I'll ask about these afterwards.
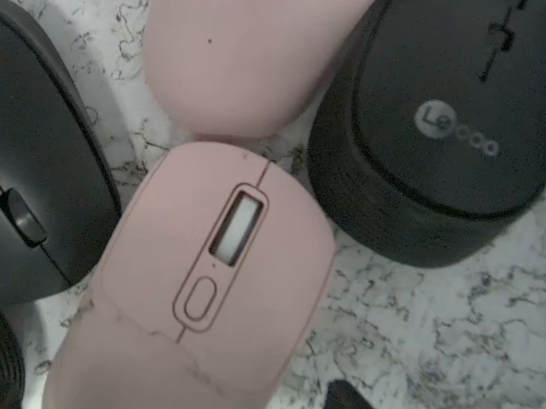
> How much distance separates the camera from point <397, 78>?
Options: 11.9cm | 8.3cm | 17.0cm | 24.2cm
11.9cm
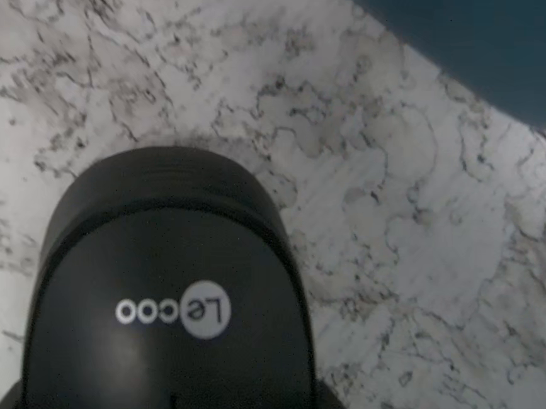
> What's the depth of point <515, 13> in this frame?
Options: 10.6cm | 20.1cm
10.6cm
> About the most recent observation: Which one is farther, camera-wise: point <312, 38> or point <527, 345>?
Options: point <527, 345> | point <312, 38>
point <527, 345>
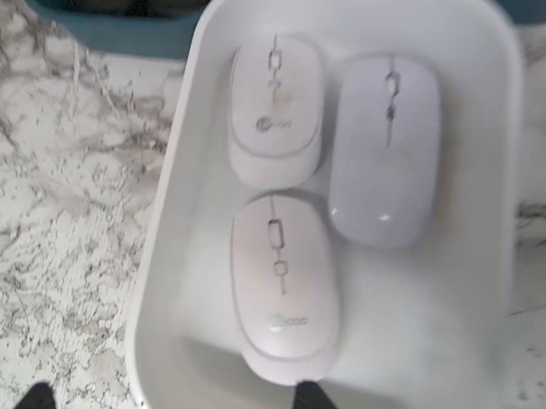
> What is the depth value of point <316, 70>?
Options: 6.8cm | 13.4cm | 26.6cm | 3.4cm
26.6cm
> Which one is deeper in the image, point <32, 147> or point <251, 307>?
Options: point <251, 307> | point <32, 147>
point <32, 147>
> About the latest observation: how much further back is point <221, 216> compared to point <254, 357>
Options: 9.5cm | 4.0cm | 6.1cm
4.0cm
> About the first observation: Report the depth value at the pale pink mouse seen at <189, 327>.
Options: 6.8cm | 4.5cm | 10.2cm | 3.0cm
10.2cm
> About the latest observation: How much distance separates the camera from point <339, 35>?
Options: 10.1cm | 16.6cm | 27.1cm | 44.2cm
27.1cm
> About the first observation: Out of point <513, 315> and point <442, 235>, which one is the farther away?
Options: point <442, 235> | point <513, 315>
point <513, 315>
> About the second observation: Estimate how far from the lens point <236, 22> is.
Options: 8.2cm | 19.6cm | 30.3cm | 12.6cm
12.6cm
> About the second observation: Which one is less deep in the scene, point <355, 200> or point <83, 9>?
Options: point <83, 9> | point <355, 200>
point <83, 9>
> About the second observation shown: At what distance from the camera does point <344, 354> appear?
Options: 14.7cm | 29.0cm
14.7cm
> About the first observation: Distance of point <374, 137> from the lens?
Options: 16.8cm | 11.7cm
11.7cm
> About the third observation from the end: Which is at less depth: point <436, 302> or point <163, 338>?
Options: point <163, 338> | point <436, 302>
point <163, 338>
